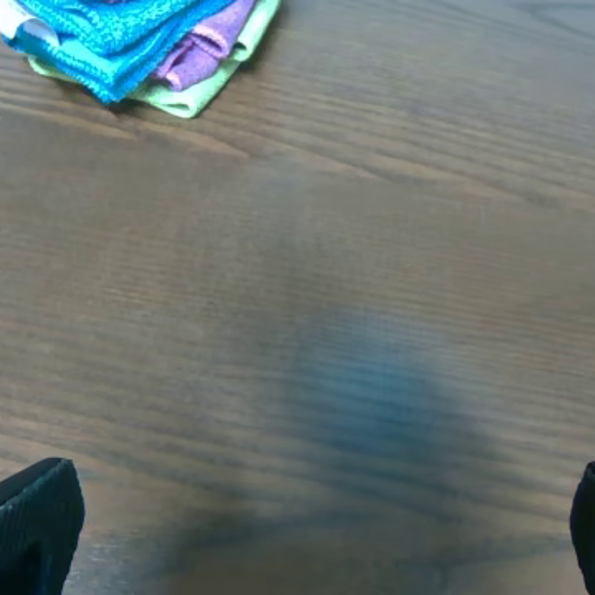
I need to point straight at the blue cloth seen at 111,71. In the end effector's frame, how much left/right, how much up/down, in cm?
Go 10.3 cm left and 5.7 cm up.

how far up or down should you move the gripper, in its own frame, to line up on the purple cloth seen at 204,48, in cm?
You'd move 6.6 cm up.

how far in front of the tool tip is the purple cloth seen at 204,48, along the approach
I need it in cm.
25.5 cm.

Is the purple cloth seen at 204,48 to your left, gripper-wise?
yes

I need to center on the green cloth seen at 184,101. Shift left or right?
Confirmed: left.

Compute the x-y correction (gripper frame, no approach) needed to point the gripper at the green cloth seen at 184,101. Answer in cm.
Go 7.7 cm left and 4.0 cm up.

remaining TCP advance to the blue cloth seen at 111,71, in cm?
Roughly 21.1 cm.

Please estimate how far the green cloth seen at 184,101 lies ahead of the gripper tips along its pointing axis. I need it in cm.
The green cloth seen at 184,101 is 24.3 cm ahead.

